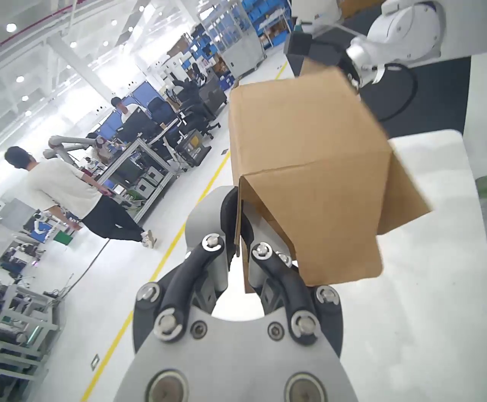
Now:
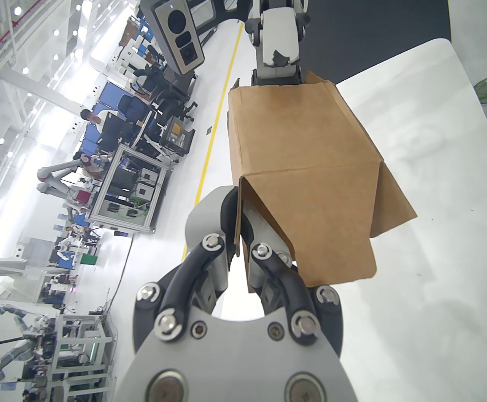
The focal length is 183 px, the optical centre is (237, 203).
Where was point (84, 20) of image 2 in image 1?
[142, 21]
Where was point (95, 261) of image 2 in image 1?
[68, 242]
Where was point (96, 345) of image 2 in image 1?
[39, 329]
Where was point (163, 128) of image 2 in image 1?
[182, 136]
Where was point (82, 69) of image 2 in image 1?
[126, 62]
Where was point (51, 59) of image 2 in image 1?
[100, 44]
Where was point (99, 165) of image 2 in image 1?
[110, 151]
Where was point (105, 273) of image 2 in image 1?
[75, 258]
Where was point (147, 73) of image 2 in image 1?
[184, 86]
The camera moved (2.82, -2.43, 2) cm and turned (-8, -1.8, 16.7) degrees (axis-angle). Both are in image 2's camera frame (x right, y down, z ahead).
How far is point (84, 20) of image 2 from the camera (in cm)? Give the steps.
In image 1: (142, 21)
Lens distortion: too large to triangulate
Depth ~ 529.5 cm
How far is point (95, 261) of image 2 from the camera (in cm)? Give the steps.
In image 1: (68, 242)
Lens distortion: too large to triangulate
Depth ~ 586.5 cm
